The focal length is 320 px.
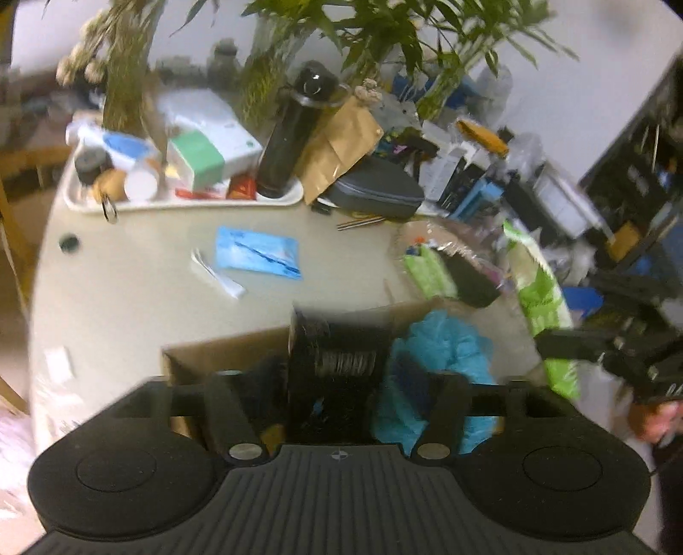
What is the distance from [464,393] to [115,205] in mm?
475

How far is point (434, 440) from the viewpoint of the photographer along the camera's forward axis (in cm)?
6.3

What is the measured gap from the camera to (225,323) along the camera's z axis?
1.219 feet

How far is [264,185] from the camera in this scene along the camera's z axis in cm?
52.3

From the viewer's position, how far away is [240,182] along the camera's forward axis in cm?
50.9

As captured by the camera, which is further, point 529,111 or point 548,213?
point 529,111

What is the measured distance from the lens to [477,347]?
0.219 metres

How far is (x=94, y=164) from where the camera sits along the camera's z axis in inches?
13.71

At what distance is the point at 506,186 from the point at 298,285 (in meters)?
0.642

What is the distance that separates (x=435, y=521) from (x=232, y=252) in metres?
0.423

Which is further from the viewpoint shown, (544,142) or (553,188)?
(544,142)

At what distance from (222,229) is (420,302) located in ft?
1.012

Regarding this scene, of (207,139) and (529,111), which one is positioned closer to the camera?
(207,139)

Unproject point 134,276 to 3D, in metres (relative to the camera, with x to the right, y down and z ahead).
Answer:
(-0.261, -0.011, 0.345)

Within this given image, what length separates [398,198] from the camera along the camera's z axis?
1.916 ft

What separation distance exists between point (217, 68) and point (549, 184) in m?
0.965

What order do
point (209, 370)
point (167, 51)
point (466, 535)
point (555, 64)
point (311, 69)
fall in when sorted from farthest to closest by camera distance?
point (555, 64), point (167, 51), point (311, 69), point (209, 370), point (466, 535)

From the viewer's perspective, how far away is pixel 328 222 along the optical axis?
57.2 centimetres

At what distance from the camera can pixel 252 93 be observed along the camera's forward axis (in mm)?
486

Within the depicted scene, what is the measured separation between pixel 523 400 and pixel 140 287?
40.4 cm

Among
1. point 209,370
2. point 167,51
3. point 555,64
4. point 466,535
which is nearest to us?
point 466,535

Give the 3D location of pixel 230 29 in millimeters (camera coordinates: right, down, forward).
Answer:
(-337, -796, 701)

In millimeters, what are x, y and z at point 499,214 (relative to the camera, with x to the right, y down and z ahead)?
(377, -166, 663)
